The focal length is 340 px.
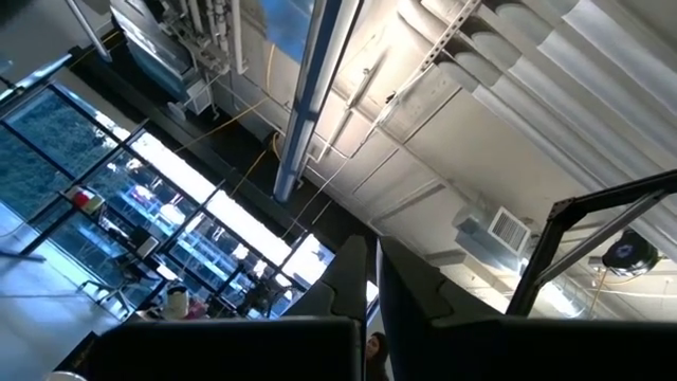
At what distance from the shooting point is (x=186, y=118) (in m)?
4.81

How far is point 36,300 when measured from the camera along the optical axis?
302.0 centimetres

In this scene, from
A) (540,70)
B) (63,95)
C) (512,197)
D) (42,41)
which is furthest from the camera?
(63,95)

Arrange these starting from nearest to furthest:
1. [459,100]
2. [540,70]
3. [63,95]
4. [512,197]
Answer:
[540,70] < [459,100] < [512,197] < [63,95]

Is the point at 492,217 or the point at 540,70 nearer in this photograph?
the point at 540,70

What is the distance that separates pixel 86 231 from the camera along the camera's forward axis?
386.9 cm

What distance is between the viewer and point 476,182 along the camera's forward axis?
324.8 centimetres

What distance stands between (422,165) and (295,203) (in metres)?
2.22

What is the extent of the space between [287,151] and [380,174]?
4.686 ft

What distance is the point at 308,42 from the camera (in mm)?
1824

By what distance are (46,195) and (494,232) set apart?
16.243 feet

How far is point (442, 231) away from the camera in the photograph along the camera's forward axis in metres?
4.35

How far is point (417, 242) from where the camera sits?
4985 millimetres

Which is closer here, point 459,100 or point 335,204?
point 459,100

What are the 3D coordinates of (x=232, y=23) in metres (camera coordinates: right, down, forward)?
(-1.107, -1.734, 3.471)

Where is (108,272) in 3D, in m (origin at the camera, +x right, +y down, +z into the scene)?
(-2.622, 0.887, 3.830)

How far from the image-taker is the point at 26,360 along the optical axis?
2.29 meters

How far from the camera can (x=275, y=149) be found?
195.42 inches

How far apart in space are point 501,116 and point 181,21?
357.0 cm

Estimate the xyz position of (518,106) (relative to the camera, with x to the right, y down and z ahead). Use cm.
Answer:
(88.3, -43.4, 168.7)

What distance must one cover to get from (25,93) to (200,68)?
217.2cm

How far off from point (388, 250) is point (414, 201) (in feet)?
13.85

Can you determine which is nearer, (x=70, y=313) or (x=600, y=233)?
(x=600, y=233)
